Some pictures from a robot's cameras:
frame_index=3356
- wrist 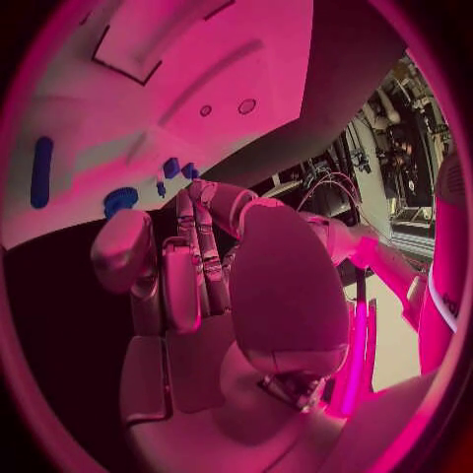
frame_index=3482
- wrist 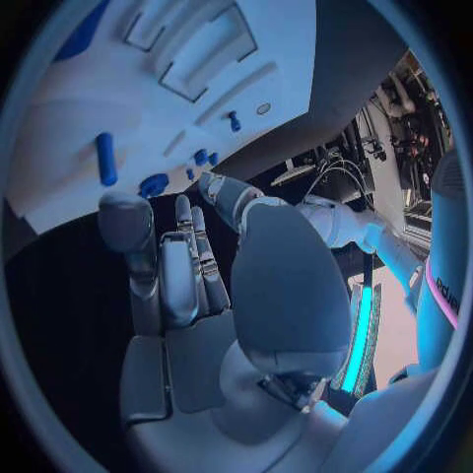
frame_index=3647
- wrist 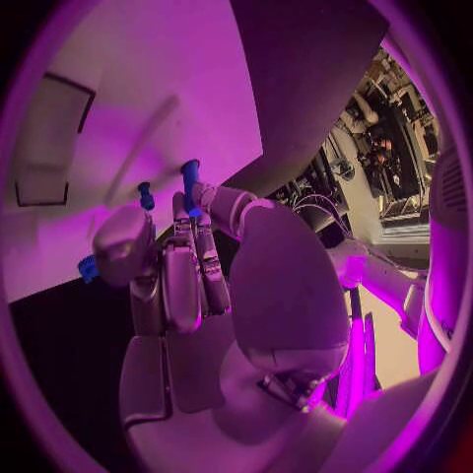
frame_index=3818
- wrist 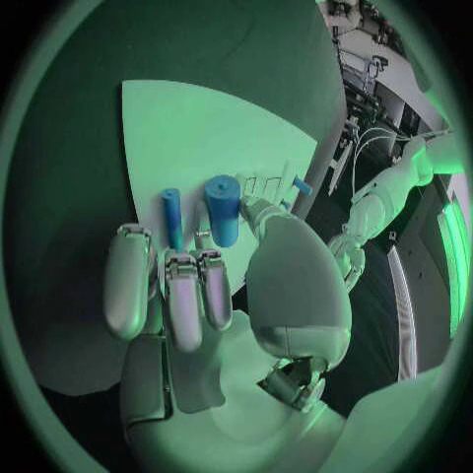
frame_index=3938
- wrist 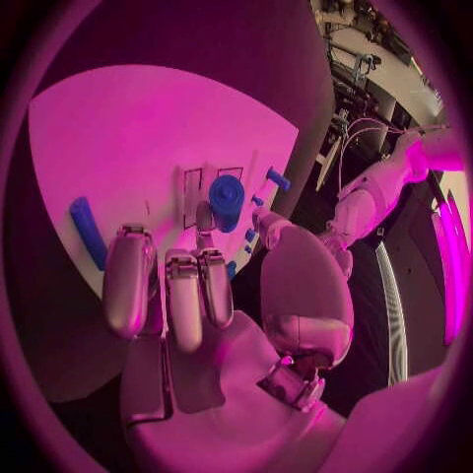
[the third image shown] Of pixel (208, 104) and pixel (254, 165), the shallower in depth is pixel (208, 104).
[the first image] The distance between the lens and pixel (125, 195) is 16.4 centimetres.
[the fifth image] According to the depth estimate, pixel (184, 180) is 11.0 centimetres from the camera.
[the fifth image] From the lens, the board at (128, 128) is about 6.1 centimetres away.
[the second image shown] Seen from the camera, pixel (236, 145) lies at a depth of 25.5 centimetres.
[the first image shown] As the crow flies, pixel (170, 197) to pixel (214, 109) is 24.4 centimetres.
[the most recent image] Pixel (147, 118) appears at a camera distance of 6.8 centimetres.
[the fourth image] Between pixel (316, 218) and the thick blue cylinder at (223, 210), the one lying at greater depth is pixel (316, 218).
